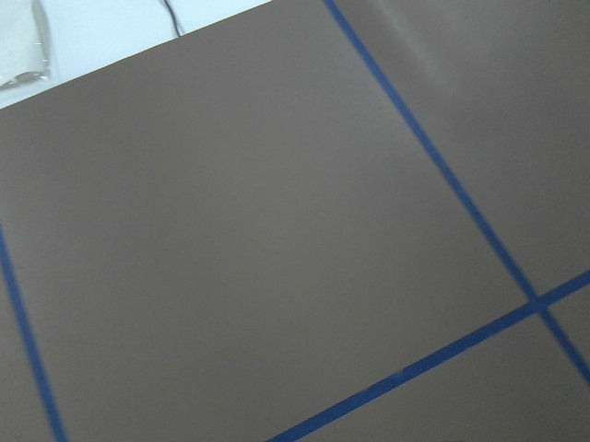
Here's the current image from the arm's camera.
**Question:** From the camera's point of view, is pixel (501, 413) more than 14 centimetres away? (yes/no)
**Answer:** yes

**Question:** Does pixel (418, 416) appear closer to the camera than pixel (73, 84) in this picture? (yes/no)
**Answer:** yes

**Question:** camera to pixel (513, 426) longer than camera to pixel (238, 168)? (yes/no)
**Answer:** no

**Question:** Quick one: depth of pixel (301, 18)?
**Answer:** about 46.4 centimetres

**Question:** Range to pixel (565, 58)?
**Answer:** about 43.8 centimetres

